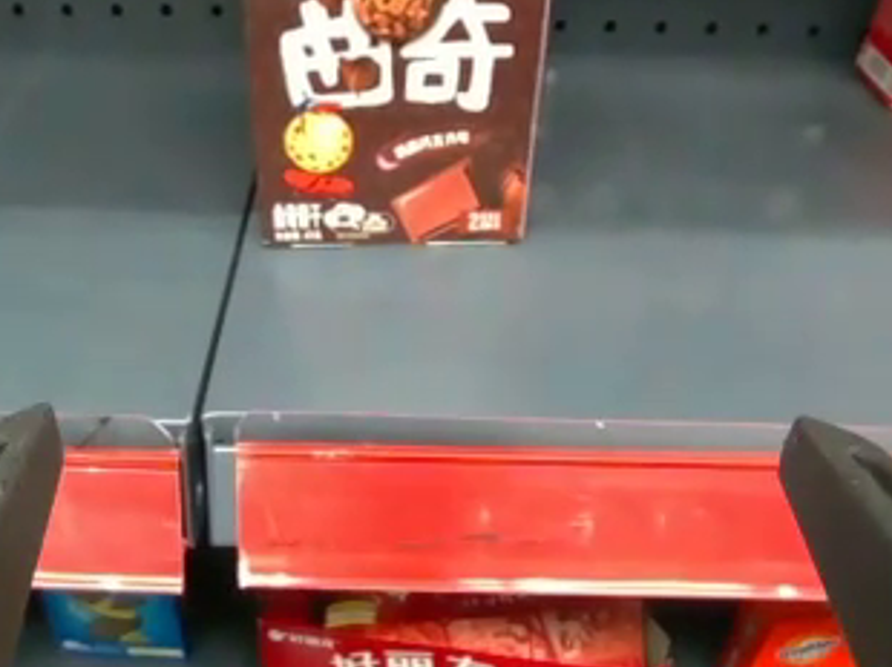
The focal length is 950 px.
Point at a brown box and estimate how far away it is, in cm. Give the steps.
Pixel: (395, 33)
Edges: (254, 97), (536, 97)
Size in pixels = 536 - 254 = 282 px
Real size ≈ 9.4 cm
Depth = focal length * real size / size in pixels = 950 * 9.4 / 282 = 31.7 cm
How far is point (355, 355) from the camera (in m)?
0.29
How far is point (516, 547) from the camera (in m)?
0.28
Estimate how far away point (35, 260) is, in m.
0.33
